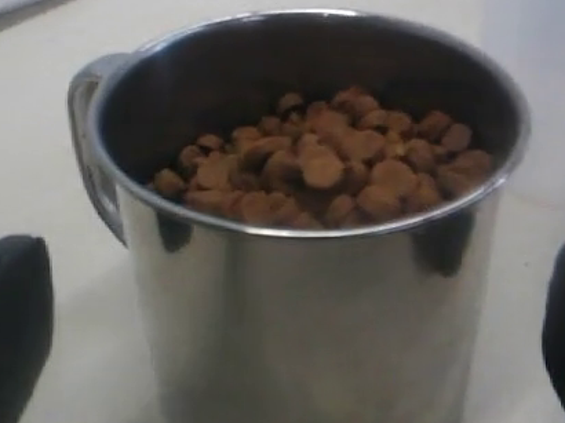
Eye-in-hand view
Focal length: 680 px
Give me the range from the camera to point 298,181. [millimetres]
132
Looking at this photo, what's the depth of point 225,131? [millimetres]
170
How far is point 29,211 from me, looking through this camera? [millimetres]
233
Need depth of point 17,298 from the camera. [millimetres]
110
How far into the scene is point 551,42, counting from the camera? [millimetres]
195
